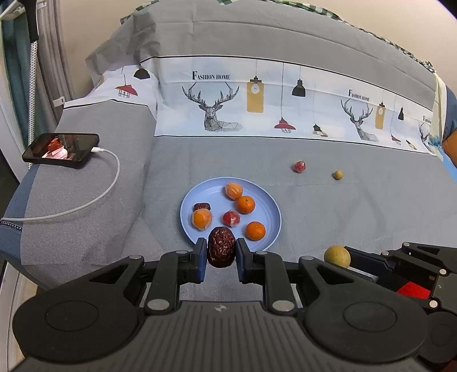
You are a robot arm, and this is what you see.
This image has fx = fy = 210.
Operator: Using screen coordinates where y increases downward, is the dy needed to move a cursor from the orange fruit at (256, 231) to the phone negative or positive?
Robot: negative
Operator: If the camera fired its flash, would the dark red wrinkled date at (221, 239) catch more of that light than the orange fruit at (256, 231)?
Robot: yes
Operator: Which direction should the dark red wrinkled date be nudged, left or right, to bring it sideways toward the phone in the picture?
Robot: left
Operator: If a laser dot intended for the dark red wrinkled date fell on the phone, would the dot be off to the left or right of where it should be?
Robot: left
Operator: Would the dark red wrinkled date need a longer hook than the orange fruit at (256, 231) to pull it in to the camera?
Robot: no
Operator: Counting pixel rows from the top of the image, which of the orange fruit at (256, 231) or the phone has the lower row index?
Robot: the phone
